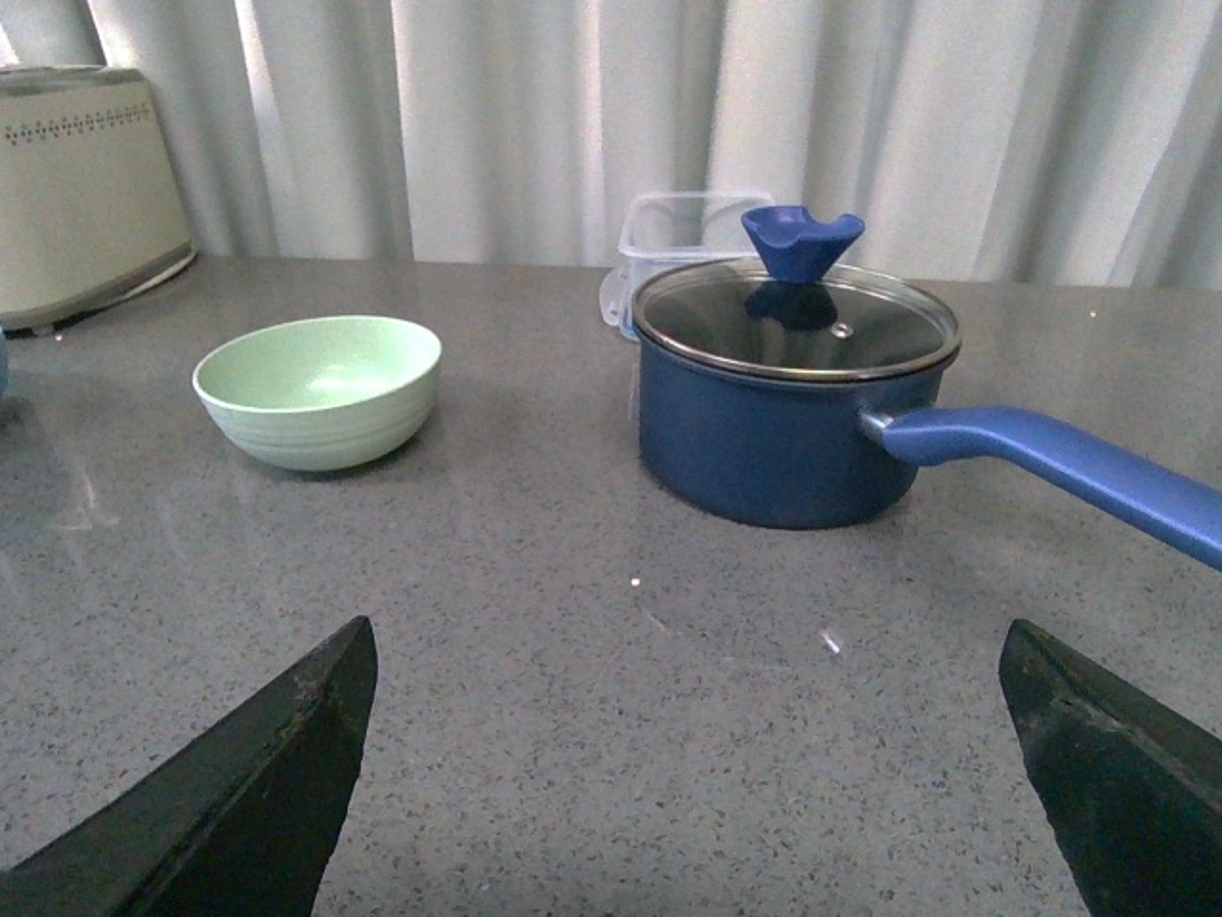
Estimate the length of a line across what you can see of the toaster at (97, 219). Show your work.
Physical span ≈ 21.3 cm
Opposite edges: (97, 67), (97, 308)
Span in the image = 308 − 67 = 241 px
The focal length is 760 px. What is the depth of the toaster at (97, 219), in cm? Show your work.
Distance from the camera = focal length × physical span / span in the image = 760 × 21.3 / 241 = 67.2 cm
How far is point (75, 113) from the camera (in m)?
0.630
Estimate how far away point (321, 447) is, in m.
0.397
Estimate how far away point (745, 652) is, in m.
0.314
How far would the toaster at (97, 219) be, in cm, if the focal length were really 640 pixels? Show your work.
Distance from the camera = focal length × physical span / span in the image = 640 × 21.3 / 241 = 56.6 cm
